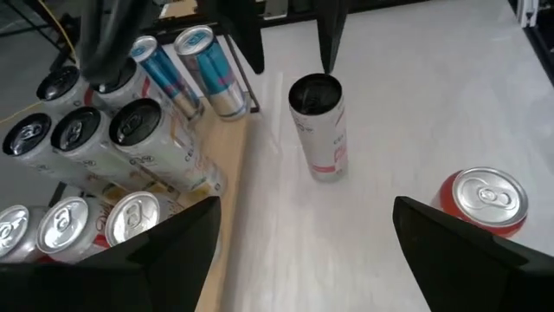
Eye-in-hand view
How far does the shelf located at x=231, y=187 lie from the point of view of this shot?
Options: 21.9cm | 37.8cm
37.8cm
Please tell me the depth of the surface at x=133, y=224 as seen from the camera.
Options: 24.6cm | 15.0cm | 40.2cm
24.6cm
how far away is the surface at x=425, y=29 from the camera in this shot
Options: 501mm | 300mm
501mm
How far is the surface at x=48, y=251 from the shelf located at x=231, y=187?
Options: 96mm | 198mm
198mm
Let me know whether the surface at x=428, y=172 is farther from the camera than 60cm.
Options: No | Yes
No
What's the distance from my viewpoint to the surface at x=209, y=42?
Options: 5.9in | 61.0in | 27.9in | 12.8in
12.8in
